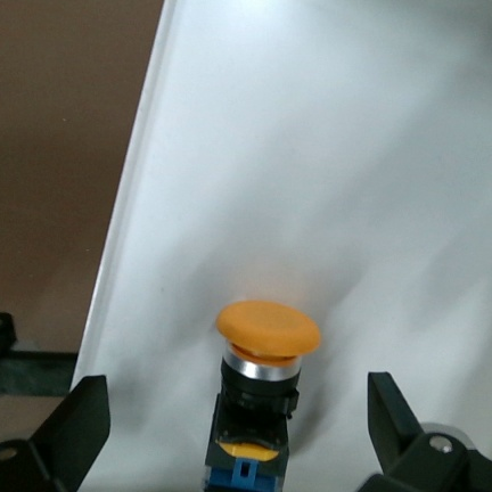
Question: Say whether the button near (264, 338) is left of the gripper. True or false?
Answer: false

